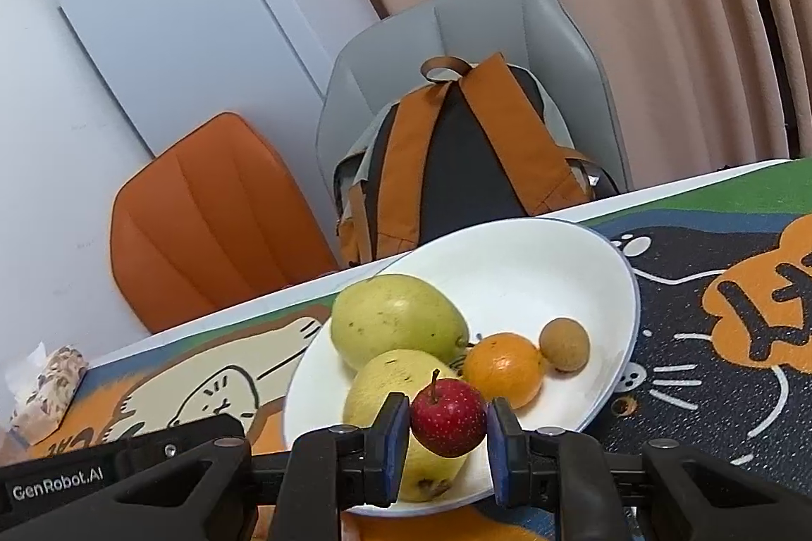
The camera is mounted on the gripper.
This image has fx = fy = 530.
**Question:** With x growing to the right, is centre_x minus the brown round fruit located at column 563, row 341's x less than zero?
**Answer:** Yes.

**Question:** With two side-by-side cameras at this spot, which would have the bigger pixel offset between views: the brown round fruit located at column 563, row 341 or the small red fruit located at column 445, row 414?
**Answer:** The small red fruit.

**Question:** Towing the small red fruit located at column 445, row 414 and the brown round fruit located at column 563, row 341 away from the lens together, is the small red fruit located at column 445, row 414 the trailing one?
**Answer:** Yes.

